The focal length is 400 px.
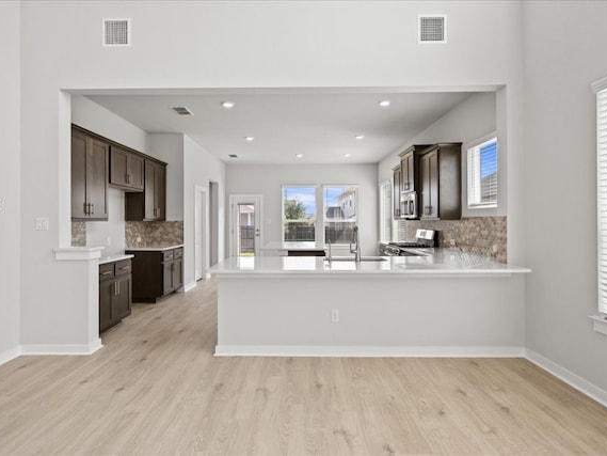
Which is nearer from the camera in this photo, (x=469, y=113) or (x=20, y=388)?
(x=20, y=388)

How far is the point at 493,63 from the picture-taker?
372cm

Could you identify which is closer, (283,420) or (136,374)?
(283,420)

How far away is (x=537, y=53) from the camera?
3.50 metres

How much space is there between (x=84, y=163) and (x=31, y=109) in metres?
0.89

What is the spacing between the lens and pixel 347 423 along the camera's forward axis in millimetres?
2513

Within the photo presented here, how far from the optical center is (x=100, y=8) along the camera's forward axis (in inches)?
145

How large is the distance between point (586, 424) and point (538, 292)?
127cm

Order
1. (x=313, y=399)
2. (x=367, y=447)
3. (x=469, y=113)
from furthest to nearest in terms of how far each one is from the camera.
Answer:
(x=469, y=113)
(x=313, y=399)
(x=367, y=447)

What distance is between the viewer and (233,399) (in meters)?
2.84

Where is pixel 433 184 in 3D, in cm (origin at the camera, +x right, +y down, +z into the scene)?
(170, -57, 530)

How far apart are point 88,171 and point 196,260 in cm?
361

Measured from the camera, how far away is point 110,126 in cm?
565

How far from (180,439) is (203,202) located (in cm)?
644

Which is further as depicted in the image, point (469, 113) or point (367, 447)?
point (469, 113)

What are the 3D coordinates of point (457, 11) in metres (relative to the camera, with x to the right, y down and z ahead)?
(1.40, -1.97, 3.70)

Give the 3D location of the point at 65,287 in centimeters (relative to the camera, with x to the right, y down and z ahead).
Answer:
(-226, 57, 379)

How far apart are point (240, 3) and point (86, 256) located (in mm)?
2743

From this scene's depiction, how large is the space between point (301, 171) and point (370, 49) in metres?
6.69

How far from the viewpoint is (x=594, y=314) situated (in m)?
2.86

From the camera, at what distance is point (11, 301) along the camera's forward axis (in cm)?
364

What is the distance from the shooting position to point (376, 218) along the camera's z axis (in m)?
10.3

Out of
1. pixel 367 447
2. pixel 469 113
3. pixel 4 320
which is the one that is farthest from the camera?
pixel 469 113
